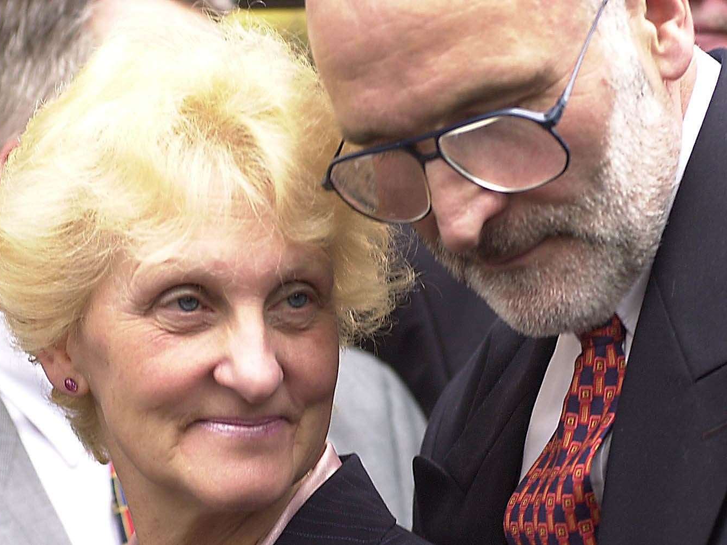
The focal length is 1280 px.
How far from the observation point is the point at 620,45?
201 centimetres

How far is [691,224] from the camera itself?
2.06 metres

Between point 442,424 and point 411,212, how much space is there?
0.78 metres

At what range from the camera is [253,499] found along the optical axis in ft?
6.84

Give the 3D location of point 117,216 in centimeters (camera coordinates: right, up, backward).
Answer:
(-40, 9, -207)

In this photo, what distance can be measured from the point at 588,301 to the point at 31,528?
1.33 metres

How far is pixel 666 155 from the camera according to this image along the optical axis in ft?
6.76

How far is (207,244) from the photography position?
6.72 feet

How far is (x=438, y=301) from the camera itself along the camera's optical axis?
11.7 feet

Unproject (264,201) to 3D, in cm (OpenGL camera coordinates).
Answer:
(-16, 11, -208)

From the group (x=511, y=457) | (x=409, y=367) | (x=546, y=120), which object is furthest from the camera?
(x=409, y=367)

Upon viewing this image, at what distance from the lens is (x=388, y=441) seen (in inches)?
126

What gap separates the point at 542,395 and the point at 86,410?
866mm

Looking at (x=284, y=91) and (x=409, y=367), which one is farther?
(x=409, y=367)

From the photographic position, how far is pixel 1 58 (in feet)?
10.3

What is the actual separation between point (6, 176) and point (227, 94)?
468 millimetres

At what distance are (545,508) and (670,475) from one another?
269mm

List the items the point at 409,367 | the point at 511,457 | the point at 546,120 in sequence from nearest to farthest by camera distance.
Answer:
the point at 546,120 < the point at 511,457 < the point at 409,367

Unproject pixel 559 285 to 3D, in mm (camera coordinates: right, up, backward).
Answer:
(317, -21, -2076)

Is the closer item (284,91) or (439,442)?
(284,91)

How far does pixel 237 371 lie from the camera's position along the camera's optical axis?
2041 mm

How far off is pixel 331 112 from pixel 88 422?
2.45 feet

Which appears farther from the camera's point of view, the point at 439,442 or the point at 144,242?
the point at 439,442
